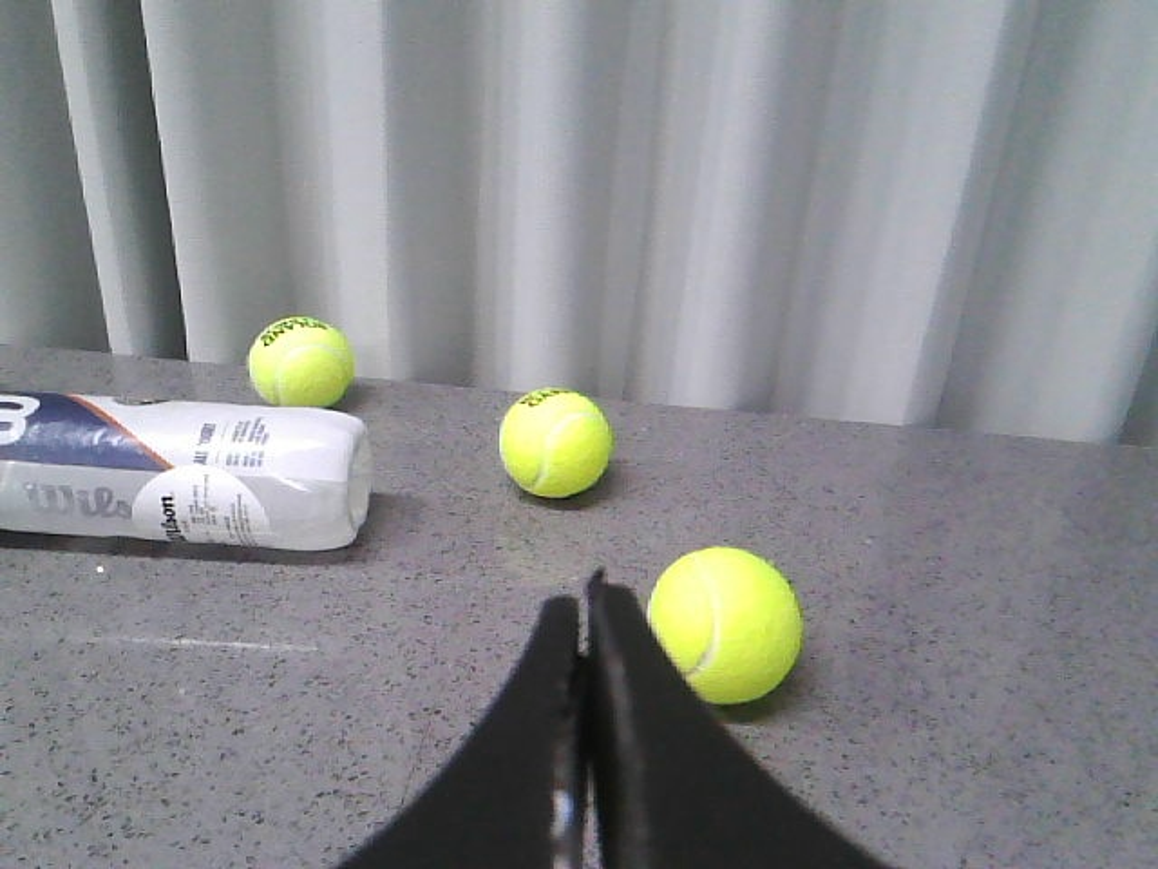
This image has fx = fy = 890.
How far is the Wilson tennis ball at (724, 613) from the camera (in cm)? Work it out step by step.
True size: about 6.6 cm
Opposite edges: (683, 555), (775, 685)
Size in pixels = sqrt((775 - 683)^2 + (685 - 555)^2) = 159 px
Depth = focal length * true size / size in pixels = 890 * 6.6 / 159 = 36.9 cm
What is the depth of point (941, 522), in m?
0.554
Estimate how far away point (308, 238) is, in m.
0.685
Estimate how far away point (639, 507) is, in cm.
54.8
